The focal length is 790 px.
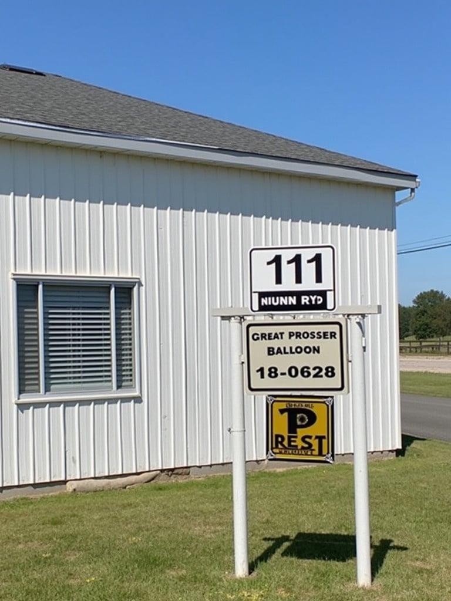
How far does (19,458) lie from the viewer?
9.03 meters

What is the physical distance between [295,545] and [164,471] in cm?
382

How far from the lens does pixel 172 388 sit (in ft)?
33.6

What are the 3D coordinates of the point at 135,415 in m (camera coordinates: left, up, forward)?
(1.12, -1.44, 9.89)

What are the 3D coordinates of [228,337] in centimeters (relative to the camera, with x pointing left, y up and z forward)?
(-4, -51, 1072)

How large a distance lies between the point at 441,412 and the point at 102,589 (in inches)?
639

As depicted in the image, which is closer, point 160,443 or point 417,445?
point 160,443

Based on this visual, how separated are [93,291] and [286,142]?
493 centimetres

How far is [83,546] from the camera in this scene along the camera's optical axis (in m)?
6.55

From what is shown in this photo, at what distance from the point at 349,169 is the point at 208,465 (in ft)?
15.6

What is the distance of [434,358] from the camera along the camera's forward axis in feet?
163

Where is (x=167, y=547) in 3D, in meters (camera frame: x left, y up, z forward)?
(0.47, -2.02, 6.46)

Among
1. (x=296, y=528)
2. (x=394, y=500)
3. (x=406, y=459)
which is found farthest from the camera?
(x=406, y=459)

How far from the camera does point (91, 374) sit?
31.4 feet

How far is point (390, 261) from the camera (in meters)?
12.4

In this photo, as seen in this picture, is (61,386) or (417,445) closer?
(61,386)

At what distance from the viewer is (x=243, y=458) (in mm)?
5781

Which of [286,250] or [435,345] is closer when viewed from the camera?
[286,250]

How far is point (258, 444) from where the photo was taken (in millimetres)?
10922

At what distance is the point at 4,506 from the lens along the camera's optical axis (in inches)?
337

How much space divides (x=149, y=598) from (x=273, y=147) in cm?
803

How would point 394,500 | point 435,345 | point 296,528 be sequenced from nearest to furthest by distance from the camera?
1. point 296,528
2. point 394,500
3. point 435,345

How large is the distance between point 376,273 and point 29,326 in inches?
219
